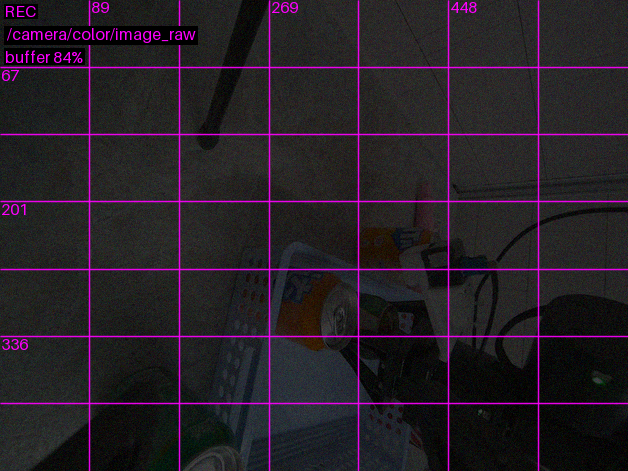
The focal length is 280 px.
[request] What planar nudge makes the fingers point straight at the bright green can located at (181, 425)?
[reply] Left: 0.064 metres, down: 0.083 metres
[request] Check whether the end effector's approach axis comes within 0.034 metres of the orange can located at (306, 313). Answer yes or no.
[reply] No
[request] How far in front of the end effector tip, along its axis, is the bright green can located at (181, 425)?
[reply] 0.039 metres
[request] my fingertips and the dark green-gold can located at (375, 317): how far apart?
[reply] 0.216 metres
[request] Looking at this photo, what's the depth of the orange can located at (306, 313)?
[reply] 0.226 metres
